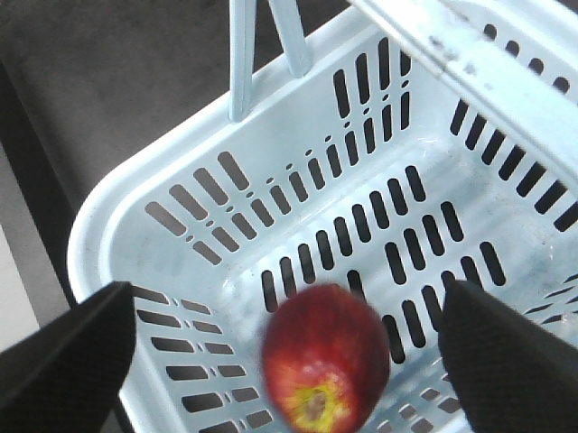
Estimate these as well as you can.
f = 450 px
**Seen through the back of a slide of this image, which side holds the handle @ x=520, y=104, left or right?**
left

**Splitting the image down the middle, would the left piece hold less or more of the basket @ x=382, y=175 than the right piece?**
less

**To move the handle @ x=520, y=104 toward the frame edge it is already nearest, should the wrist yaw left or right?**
left

